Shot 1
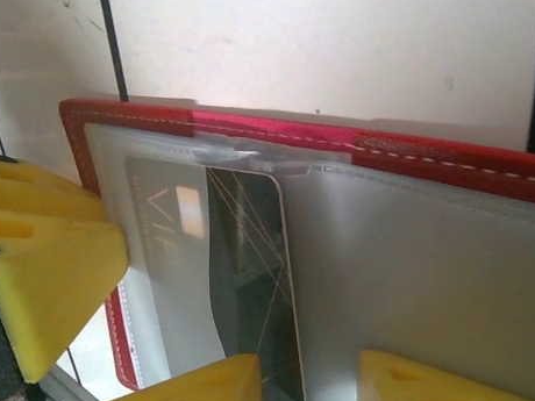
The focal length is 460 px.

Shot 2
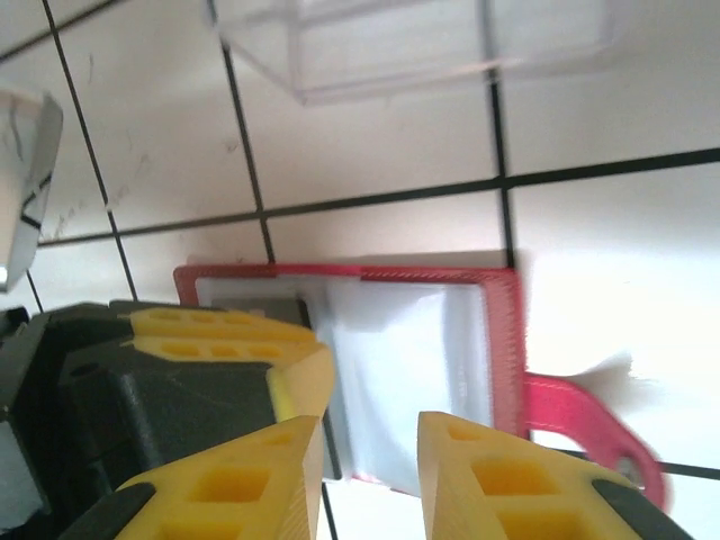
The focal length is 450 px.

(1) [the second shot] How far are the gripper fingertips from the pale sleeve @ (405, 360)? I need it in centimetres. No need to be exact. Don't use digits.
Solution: Eight centimetres.
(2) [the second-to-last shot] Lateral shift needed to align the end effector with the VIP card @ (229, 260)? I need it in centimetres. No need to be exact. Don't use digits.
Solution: Left: two centimetres.
